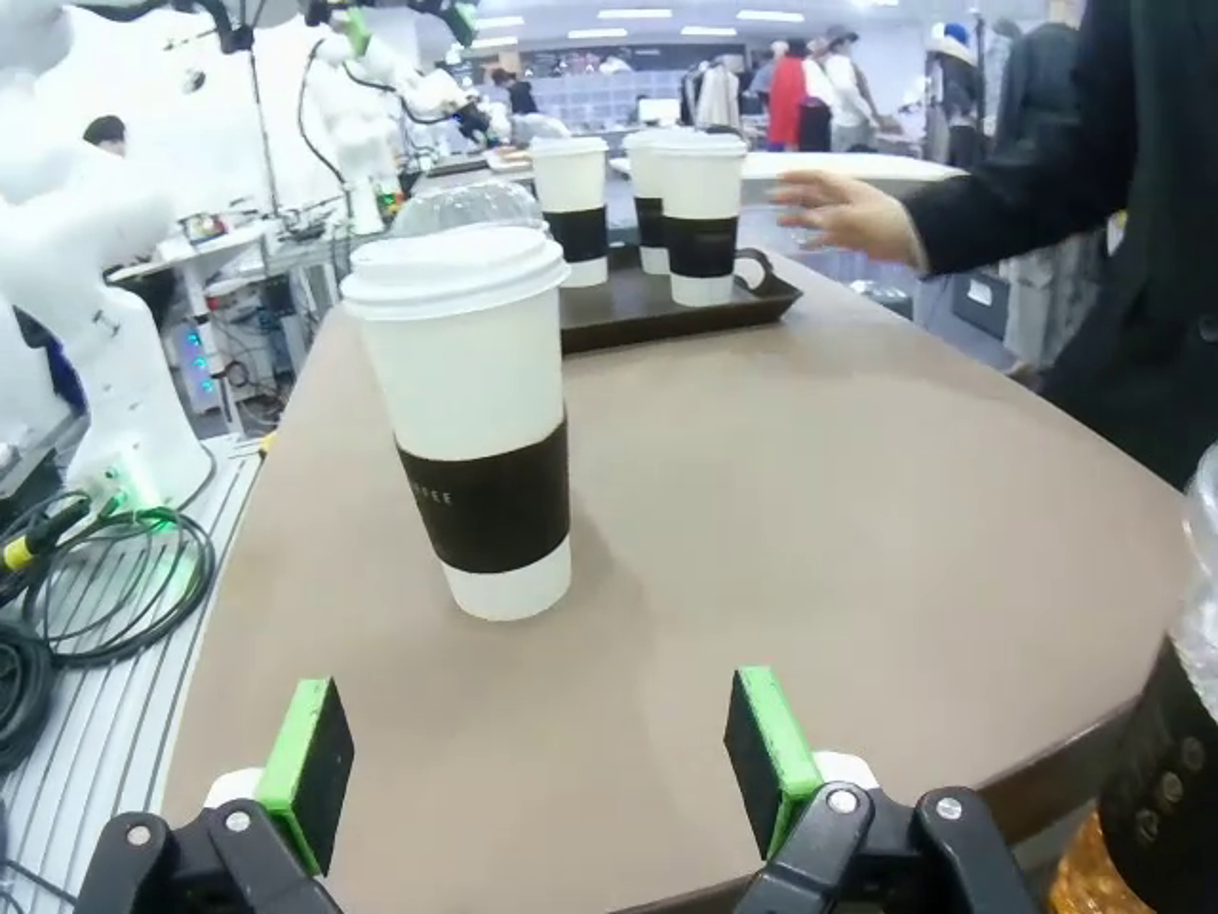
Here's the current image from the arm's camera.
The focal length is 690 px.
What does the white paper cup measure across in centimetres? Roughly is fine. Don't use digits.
Seven centimetres
